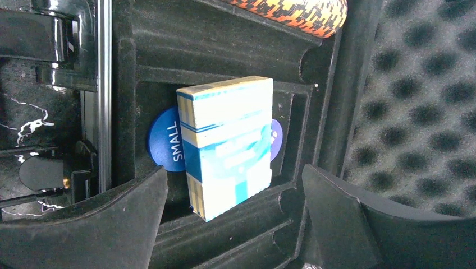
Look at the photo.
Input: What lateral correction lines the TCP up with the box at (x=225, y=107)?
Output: Left: 0.6 cm
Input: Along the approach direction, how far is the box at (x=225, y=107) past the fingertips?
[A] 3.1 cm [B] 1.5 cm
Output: A
